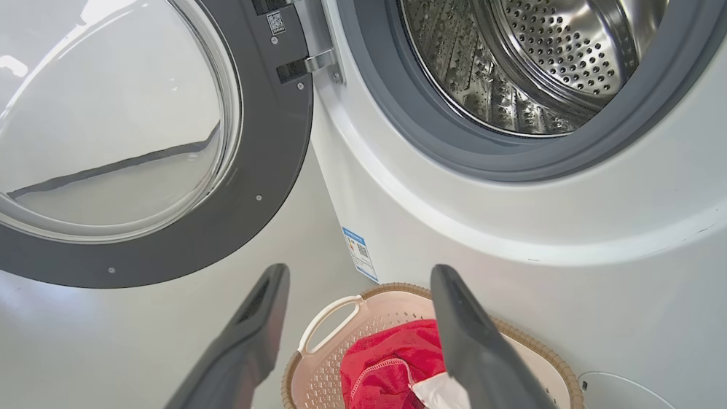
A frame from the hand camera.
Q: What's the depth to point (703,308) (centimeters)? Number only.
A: 23.5
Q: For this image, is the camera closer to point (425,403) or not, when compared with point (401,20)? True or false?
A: True
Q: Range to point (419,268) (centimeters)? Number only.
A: 49.3
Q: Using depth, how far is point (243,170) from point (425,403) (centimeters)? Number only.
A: 32.4
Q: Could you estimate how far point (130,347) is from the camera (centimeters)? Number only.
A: 67.5
